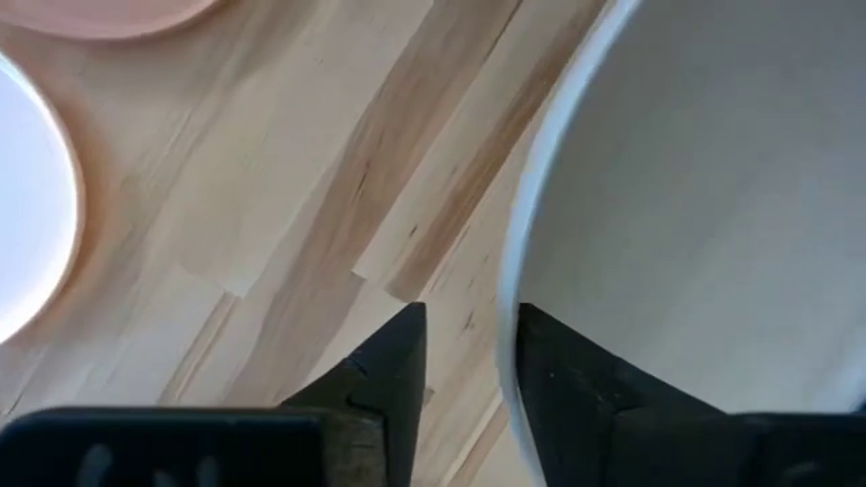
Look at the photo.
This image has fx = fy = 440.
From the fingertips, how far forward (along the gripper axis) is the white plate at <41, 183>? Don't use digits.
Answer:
Thirteen centimetres
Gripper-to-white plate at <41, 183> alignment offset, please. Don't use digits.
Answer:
Twenty-two centimetres to the left / one centimetre up
